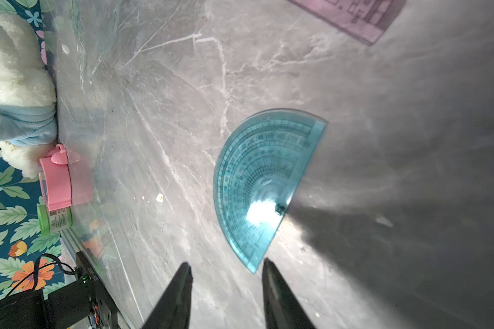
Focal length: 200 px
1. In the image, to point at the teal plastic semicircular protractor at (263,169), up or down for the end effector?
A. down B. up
B
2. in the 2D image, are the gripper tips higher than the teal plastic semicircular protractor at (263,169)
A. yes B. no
B
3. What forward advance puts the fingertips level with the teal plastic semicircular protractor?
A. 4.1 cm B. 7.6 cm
A
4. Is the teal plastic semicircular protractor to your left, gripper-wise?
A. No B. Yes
A
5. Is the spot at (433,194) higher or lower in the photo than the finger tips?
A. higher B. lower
A
